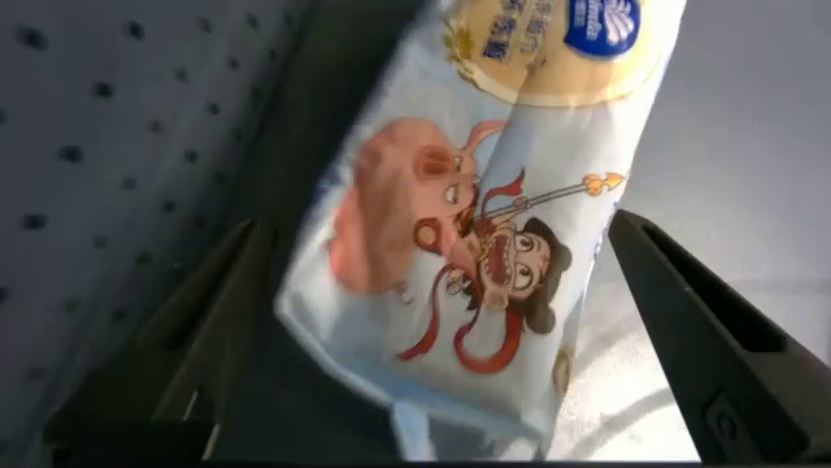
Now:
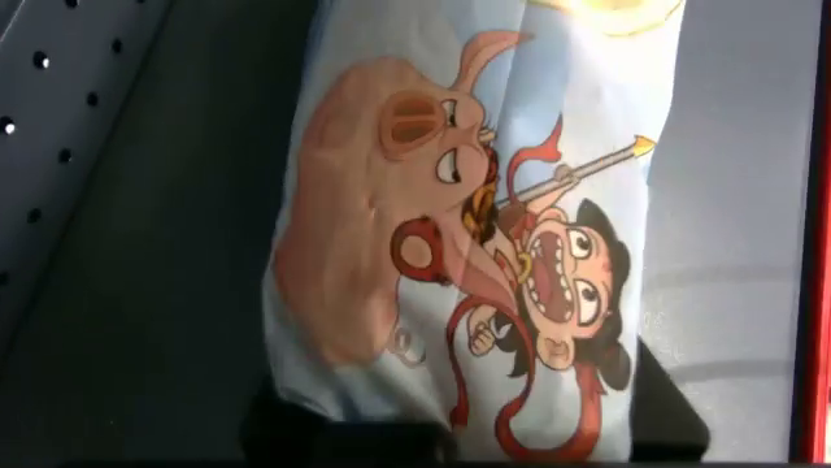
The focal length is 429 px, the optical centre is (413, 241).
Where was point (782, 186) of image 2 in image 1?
[814, 202]
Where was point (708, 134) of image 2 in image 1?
[742, 158]
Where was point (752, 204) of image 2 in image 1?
[785, 218]
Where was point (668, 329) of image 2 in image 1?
hidden
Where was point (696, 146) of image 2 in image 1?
[732, 168]
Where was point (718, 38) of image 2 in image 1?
[752, 76]
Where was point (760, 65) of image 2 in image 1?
[791, 98]
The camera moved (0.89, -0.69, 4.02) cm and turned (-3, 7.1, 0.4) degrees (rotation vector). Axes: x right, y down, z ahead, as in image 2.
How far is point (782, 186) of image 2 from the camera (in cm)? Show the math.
In image 1: (814, 202)
Lens distortion: small
Without the rotation = (814, 202) rotated by (3, -7.1, -0.4) degrees = (726, 182)
Shift in x = 726 - 782 = -56 px
Pixels from centre = 726 - 413 = 313 px
Depth = (focal length · move right - pixels from centre · move ahead) / shift = (429 · 0.89 - 313 · 4.02) / (-56) = (381.81 - 1258.26) / (-56) = -876.45 / (-56) = 15.7 cm
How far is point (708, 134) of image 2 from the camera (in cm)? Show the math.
In image 1: (742, 158)
Lens distortion: small
Without the rotation = (742, 158) rotated by (3, -7.1, -0.4) degrees = (667, 140)
Shift in x = 667 - 708 = -41 px
Pixels from centre = 667 - 413 = 254 px
Depth = (focal length · move right - pixels from centre · move ahead) / shift = (429 · 0.89 - 254 · 4.02) / (-41) = (381.81 - 1021.08) / (-41) = -639.27 / (-41) = 15.6 cm
